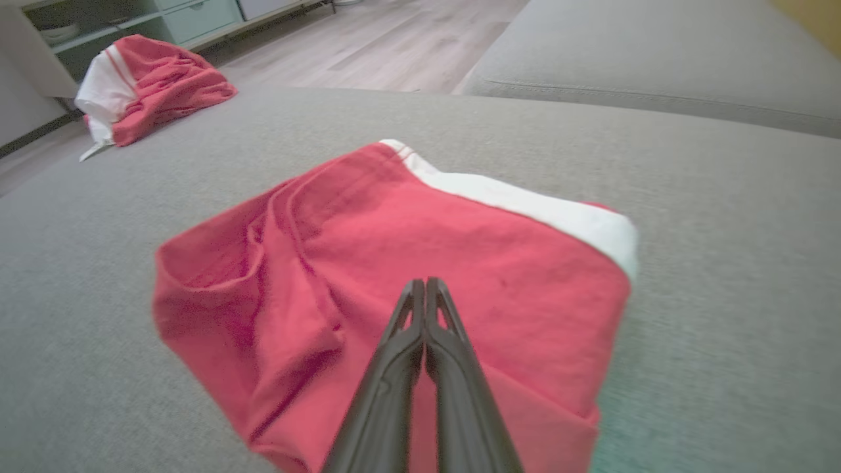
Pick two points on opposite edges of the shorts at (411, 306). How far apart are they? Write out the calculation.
Real size ≈ 17.7 cm
Edge pixels: (152, 306), (624, 306)
Apparent size = 624 - 152 = 472 px
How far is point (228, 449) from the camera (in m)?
0.142
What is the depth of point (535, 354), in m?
0.118
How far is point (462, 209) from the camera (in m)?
0.150
